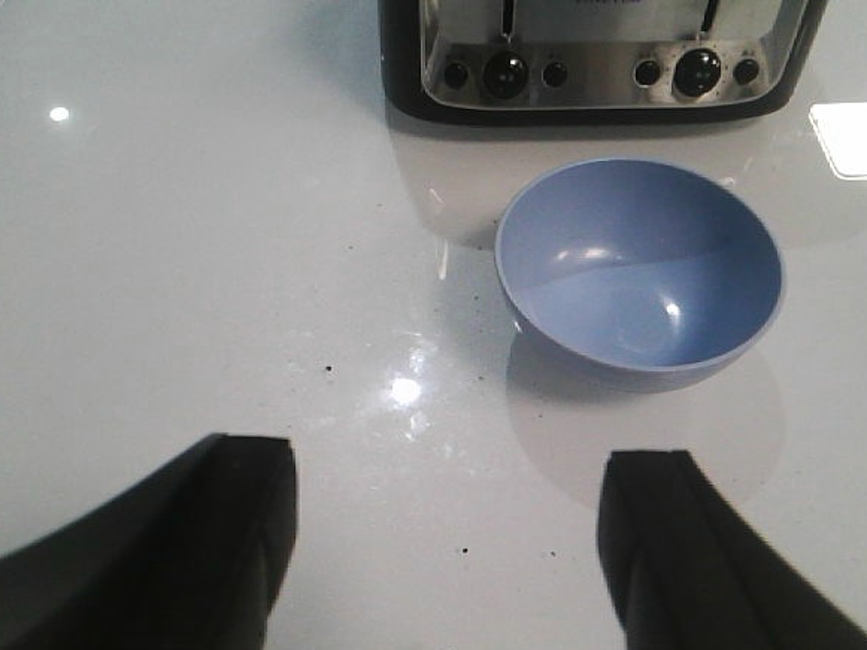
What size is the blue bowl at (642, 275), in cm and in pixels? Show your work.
Real size ≈ 13.2 cm
Edge pixels: (508, 207), (760, 333)
Size in pixels = √((760 - 508)² + (333 - 207)²) = 282 px
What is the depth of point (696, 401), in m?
0.36
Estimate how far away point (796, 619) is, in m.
0.08
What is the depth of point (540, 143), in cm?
47.9
